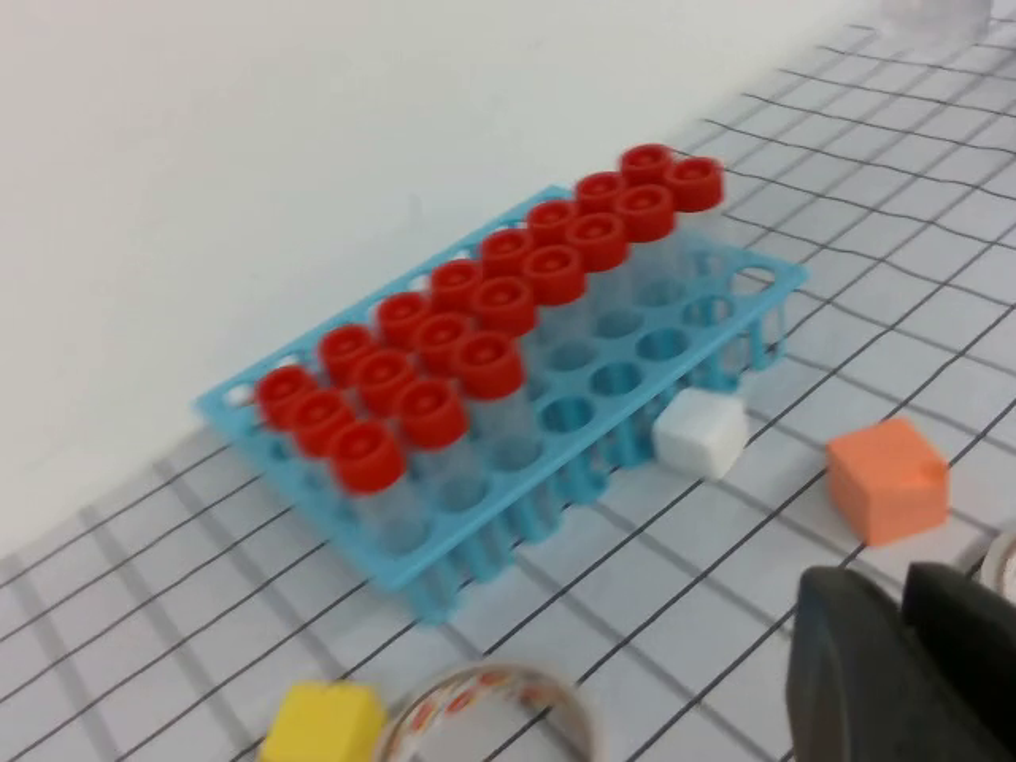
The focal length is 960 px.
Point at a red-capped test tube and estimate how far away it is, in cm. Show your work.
Position in the image: (429, 408)
Edges: (411, 454), (467, 436)
Size in the image = √((467 - 411)² + (454 - 436)²) = 59 px
Actual size ≈ 2.5 cm
Depth = focal length · actual size / size in the image = 960 · 2.5 / 59 = 40.7 cm
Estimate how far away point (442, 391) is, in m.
0.403
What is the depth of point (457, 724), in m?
0.404
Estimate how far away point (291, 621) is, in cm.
47.2
